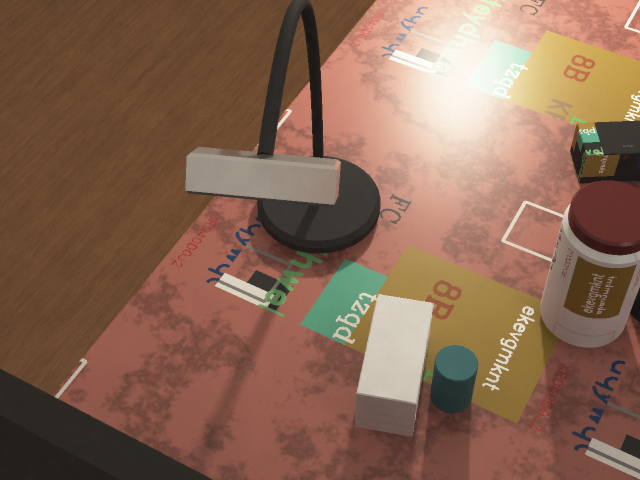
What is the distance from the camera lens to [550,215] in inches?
40.92

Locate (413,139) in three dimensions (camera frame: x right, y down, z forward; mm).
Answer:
(96, -103, 1106)

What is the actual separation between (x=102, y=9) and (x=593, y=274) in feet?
6.79

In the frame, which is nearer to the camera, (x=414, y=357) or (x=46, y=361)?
(x=414, y=357)

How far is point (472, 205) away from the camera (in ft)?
3.44

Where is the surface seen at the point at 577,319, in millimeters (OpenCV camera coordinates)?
(218, 67, 909)

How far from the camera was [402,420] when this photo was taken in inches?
34.21

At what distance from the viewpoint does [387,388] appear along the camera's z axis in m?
0.85

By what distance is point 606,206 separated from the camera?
0.86 meters

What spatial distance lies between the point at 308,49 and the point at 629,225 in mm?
288

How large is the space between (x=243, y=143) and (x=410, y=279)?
144.1cm

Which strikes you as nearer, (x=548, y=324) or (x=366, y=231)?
(x=548, y=324)

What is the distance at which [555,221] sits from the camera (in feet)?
3.39

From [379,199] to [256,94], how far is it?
4.911 ft

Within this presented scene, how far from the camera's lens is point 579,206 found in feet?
2.81

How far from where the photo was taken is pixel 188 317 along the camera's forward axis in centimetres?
96.4

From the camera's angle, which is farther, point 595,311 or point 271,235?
point 271,235
